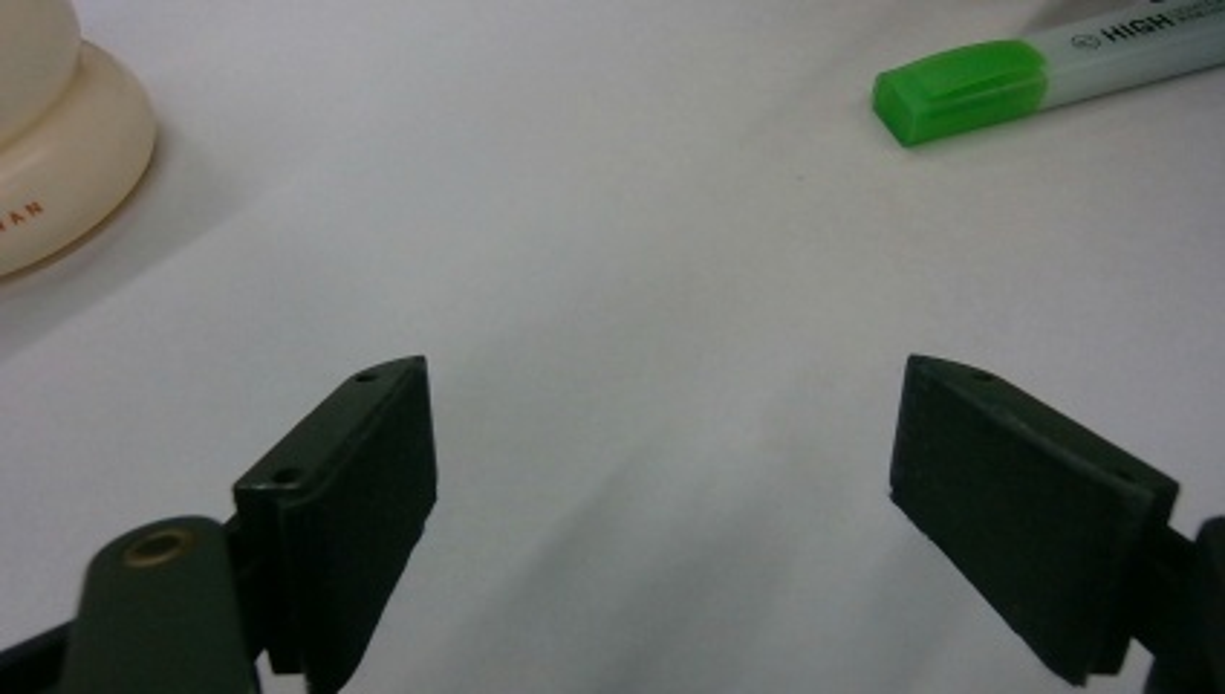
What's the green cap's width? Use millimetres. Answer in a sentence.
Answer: It's about 24 millimeters across.
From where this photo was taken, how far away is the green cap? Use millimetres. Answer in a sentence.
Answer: The green cap sits about 175 millimeters away.
